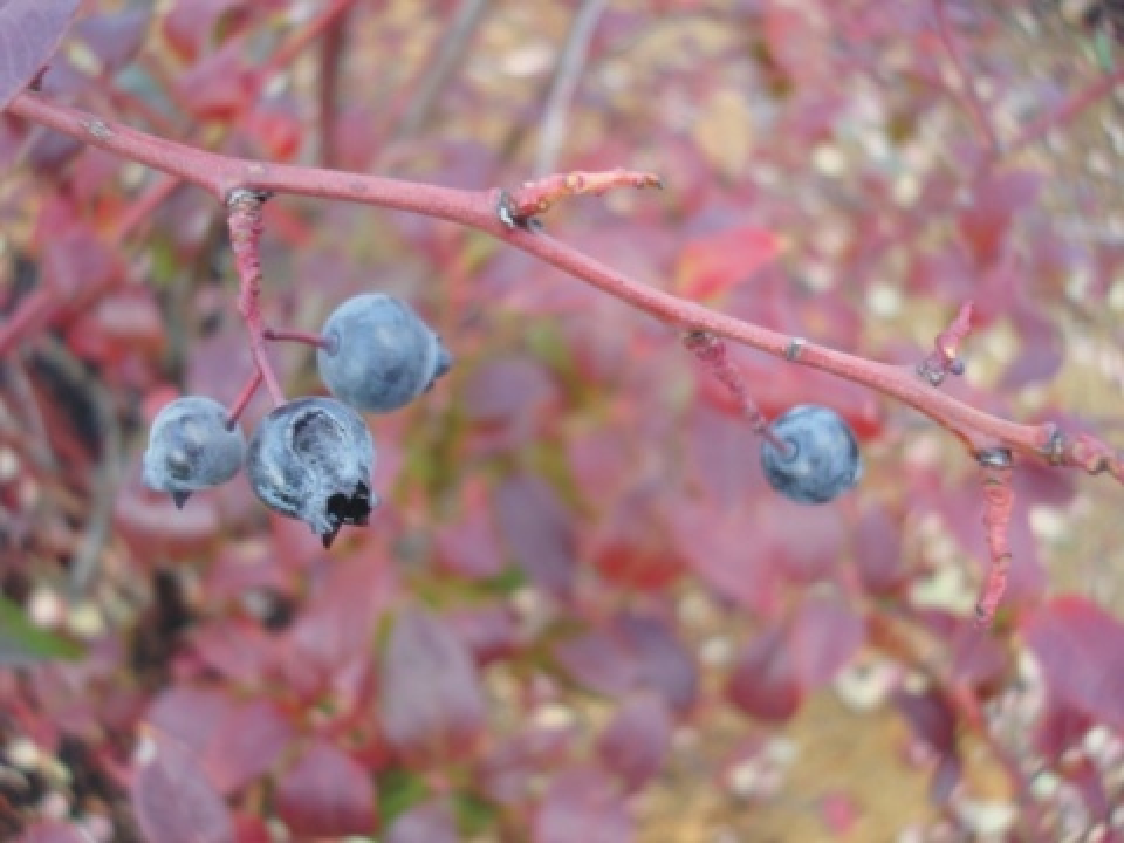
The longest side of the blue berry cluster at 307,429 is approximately 0.9 inches.
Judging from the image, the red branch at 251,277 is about 0.6 inches long.
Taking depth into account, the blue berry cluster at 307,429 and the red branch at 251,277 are 0.4 inches apart.
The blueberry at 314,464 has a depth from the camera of 5.3 inches.
